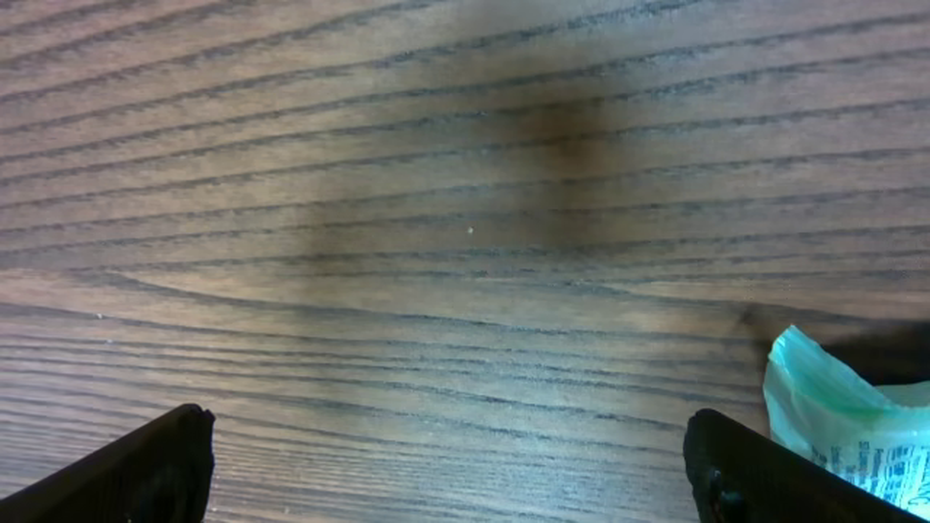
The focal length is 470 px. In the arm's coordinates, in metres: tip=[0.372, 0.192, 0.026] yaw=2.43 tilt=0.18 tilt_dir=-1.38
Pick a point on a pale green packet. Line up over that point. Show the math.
Pale green packet: at (850, 423)
Spot straight below the gripper: (478, 353)
Error right in the picture ≈ 0.081 m
Error up in the picture ≈ 0.000 m
Picture right, in the arm's axes = (cos(yaw), sin(yaw)) = (cos(2.43), sin(2.43)) = (-0.757, 0.653)
Picture up, in the arm's axes = (-sin(yaw), cos(yaw)) = (-0.653, -0.757)
Move = error right * picture right + error up * picture up = 0.081 * (-0.757, 0.653) + 0.000 * (-0.653, -0.757) = (-0.061, 0.053) m
Goal = tip + move = (0.372, 0.192) + (-0.061, 0.053) = (0.311, 0.245) m
Distance to move = sqrt((-0.061)^2 + 0.053^2) = 0.081 m
Lined up before moving (within 0.02 m)? 0.081 >= 0.02, so no
